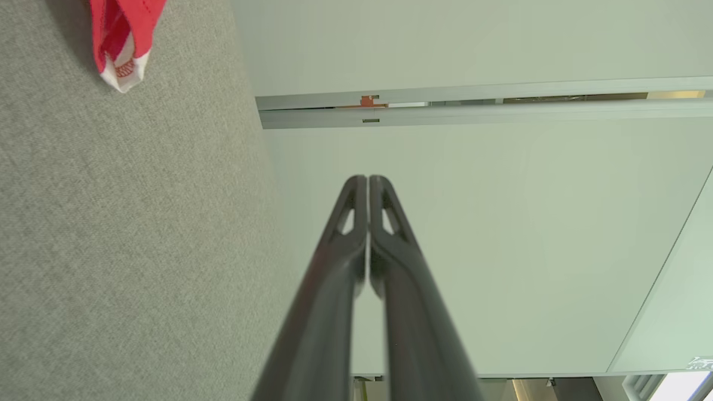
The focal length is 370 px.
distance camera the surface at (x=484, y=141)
I'd estimate 76.7 cm.
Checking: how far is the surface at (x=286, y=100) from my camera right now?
Roughly 72.5 cm from the viewpoint.
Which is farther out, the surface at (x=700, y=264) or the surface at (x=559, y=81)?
The surface at (x=700, y=264) is deeper.
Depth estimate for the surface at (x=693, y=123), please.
It's about 73.0 cm away.
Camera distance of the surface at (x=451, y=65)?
Somewhere near 66.5 cm.
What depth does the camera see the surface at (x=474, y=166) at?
It's roughly 80.5 cm from the lens.
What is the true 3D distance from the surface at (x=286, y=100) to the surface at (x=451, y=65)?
Approximately 33.0 cm.
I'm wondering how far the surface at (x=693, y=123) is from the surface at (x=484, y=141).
43.7 cm
